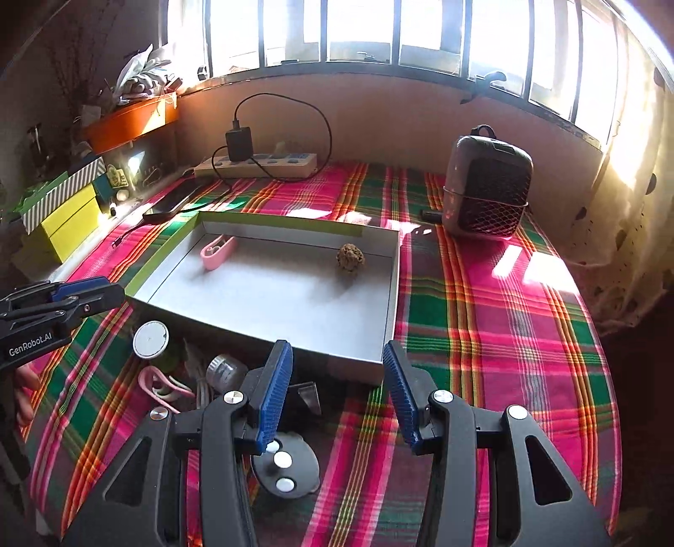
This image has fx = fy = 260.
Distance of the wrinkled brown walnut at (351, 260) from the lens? 23.0 cm.
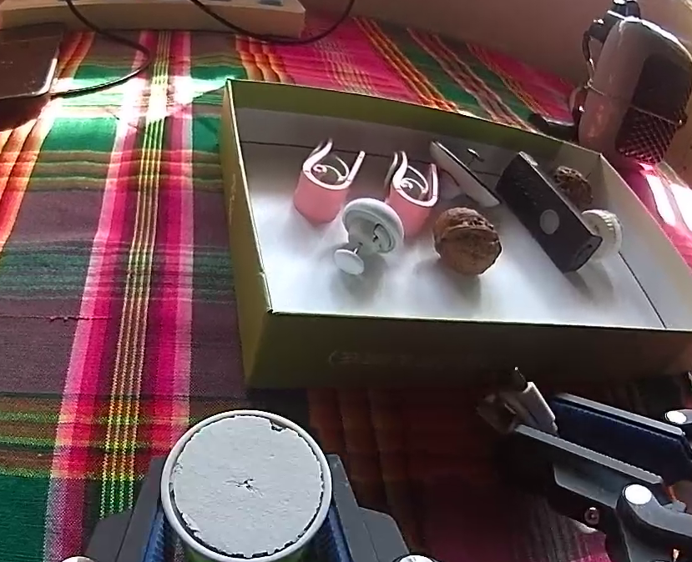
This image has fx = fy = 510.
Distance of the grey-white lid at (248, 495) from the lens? 9.2 cm.
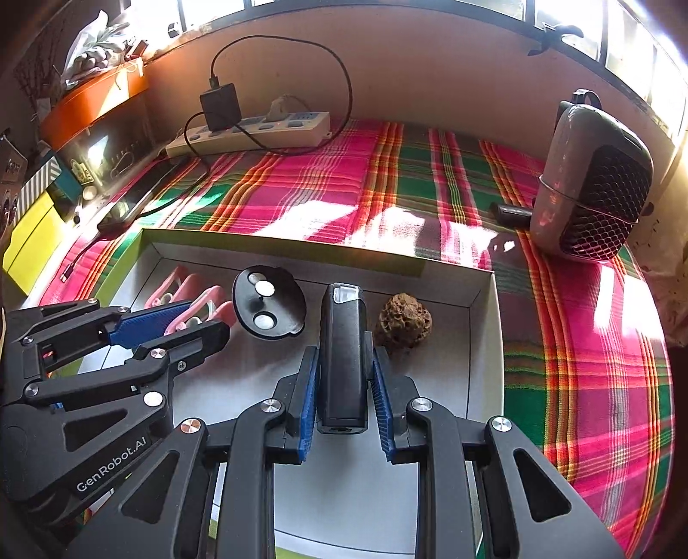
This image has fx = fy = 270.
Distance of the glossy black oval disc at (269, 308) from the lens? 13.4 cm.
